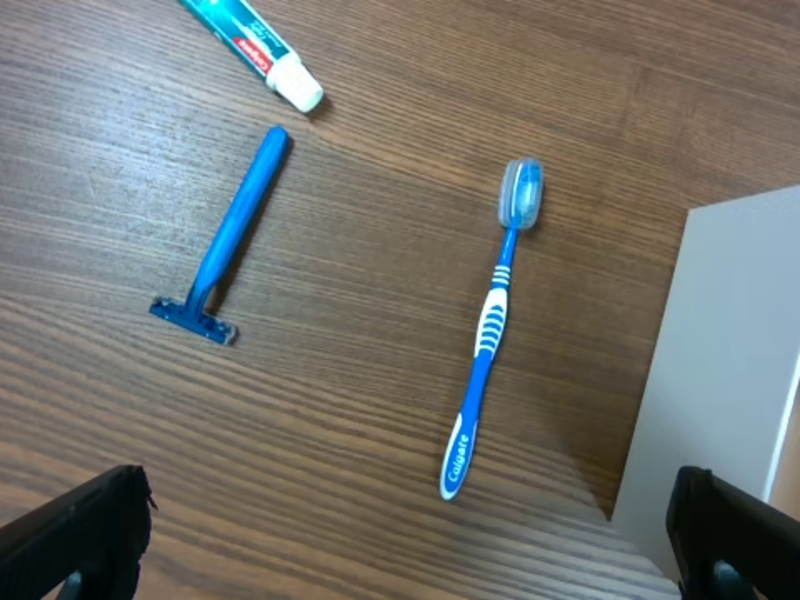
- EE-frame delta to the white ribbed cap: left: 5.9 centimetres, up: 5.3 centimetres, forward: 21.5 centimetres
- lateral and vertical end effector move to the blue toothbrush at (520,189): right: 5.5 centimetres, up: 0.3 centimetres
